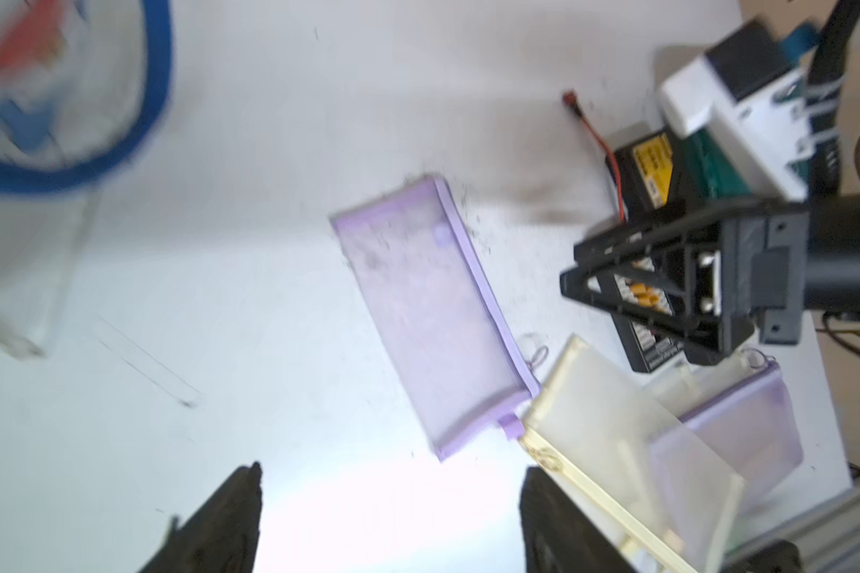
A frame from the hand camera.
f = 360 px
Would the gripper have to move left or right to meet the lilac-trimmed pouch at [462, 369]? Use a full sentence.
Relative to the end effector, the lilac-trimmed pouch at [462, 369] falls on the right.
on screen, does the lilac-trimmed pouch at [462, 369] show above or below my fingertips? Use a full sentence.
The lilac-trimmed pouch at [462, 369] appears above the fingertips in the photo.
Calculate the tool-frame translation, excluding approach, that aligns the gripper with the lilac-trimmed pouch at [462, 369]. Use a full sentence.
The alignment correction needed for the lilac-trimmed pouch at [462, 369] in the gripper frame is 0.066 m to the right and 0.127 m down.
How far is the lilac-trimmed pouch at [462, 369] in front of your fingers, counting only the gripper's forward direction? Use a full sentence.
For the fingertips to be even with the lilac-trimmed pouch at [462, 369], the arm must advance 0.198 m.
